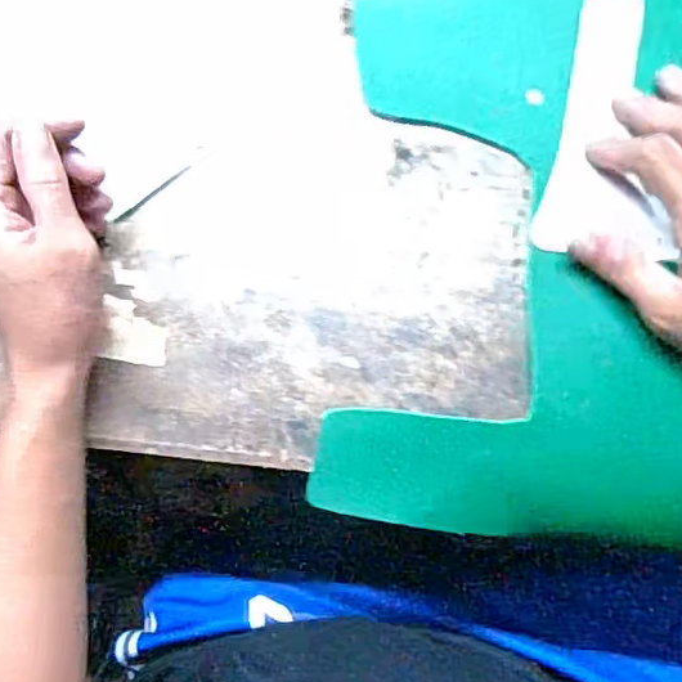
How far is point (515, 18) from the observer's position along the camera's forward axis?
437 millimetres

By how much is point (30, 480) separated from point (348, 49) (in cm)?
29.7

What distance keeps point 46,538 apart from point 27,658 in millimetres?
65

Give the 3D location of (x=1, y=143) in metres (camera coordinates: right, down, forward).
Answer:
(-0.166, -0.093, 0.343)

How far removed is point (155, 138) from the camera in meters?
0.44

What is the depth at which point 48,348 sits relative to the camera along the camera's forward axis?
13.87 inches

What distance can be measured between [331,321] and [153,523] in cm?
28.1

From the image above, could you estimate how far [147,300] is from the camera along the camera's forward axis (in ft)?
1.36

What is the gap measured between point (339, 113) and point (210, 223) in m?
0.09

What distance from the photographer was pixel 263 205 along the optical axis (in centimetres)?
42.8

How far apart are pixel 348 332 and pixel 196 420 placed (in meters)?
0.10

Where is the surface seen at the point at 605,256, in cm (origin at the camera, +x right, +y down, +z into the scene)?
(12.7, -3.8, 39.6)

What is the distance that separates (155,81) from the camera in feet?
1.46

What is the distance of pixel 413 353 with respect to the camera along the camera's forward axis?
410mm

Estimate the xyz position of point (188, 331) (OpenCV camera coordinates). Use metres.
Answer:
(-0.091, -0.003, 0.414)

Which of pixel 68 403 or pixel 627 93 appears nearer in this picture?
pixel 68 403

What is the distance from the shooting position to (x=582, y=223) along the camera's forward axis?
0.42m

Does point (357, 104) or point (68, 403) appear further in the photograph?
point (357, 104)

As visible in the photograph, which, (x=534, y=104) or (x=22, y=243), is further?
(x=534, y=104)

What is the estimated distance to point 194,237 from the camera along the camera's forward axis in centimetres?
42.6

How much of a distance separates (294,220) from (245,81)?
3.46 inches
